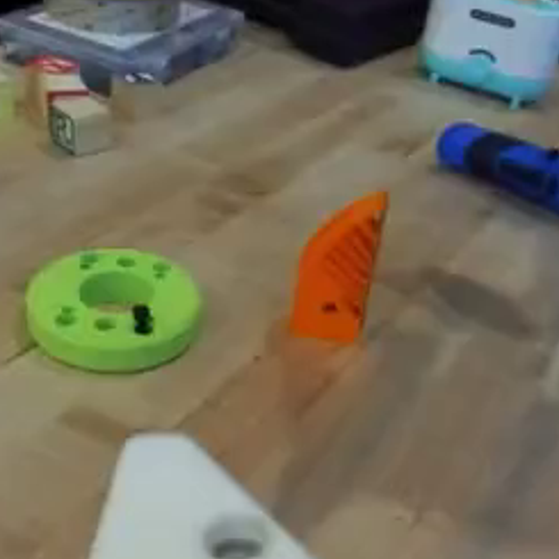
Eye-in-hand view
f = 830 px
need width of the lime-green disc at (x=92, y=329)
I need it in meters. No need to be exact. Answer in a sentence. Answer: The physical width of the lime-green disc at (x=92, y=329) comes out to 0.08 m.
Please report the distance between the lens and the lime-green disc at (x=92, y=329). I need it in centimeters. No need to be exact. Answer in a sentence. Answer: The depth of the lime-green disc at (x=92, y=329) is 41 cm.
